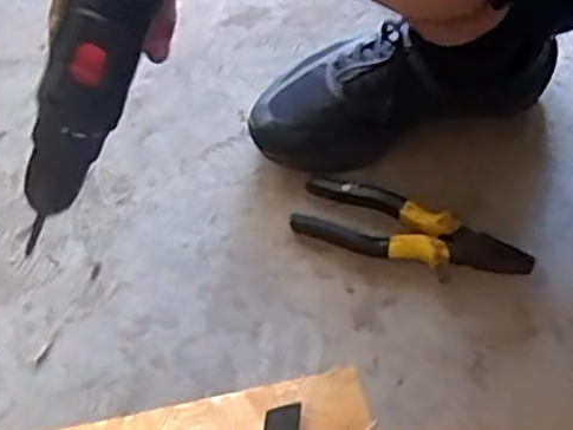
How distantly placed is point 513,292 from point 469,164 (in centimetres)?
12.1

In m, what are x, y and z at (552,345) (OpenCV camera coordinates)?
(0.208, 0.102, 0.609)

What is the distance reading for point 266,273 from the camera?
0.643m

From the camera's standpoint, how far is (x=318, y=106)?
2.141ft

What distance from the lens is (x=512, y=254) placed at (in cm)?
62.6

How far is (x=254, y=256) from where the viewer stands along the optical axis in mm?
651

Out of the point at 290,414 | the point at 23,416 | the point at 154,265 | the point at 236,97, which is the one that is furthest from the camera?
the point at 236,97

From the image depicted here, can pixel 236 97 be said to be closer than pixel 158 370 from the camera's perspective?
No

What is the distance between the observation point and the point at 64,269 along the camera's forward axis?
653 millimetres

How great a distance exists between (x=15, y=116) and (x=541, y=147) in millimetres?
494

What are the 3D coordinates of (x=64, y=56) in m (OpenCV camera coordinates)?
(-0.128, -0.092, 0.436)

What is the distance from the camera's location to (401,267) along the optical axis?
64.1 cm

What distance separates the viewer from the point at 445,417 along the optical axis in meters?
0.584

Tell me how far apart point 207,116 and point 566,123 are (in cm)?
33.2

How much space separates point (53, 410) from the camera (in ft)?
1.936

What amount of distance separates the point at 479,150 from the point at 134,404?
0.368 metres

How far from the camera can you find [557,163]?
0.688 metres

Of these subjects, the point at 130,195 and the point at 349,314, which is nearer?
the point at 349,314

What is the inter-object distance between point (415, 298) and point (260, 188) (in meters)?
0.167

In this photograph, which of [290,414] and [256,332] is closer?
[290,414]

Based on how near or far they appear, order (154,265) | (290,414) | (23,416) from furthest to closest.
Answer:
(154,265)
(23,416)
(290,414)

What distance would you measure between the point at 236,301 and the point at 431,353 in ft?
0.530

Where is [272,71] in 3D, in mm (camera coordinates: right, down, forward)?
(-14, -142, 757)
